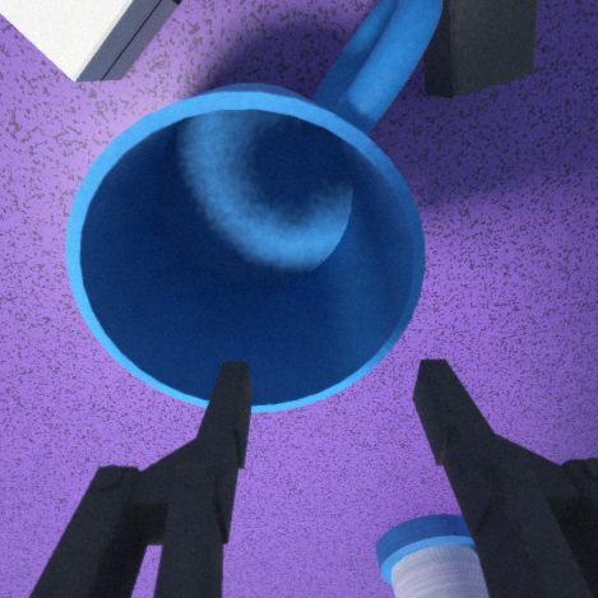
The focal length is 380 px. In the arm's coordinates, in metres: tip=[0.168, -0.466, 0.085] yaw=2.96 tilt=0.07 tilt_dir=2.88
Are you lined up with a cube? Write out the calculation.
Cube: pixel (480, 46)
Where the gripper would land: (304, 254)
Offset right in the picture ≈ 0.052 m
Offset up in the picture ≈ 0.077 m
Picture right, in the arm's axes = (cos(yaw), sin(yaw)) = (cos(2.96), sin(2.96)) = (-0.984, 0.181)
Picture up, in the arm's axes = (-sin(yaw), cos(yaw)) = (-0.181, -0.984)
Move = offset right * picture right + offset up * picture up = 0.052 * (-0.984, 0.181) + 0.077 * (-0.181, -0.984) = (-0.065, -0.066) m
Target = tip + move = (0.168, -0.466) + (-0.065, -0.066) = (0.103, -0.532) m
Length of the move = sqrt((-0.065)^2 + (-0.066)^2) = 0.093 m
Lined up (within 0.02 m)? 0.093 >= 0.02, so no
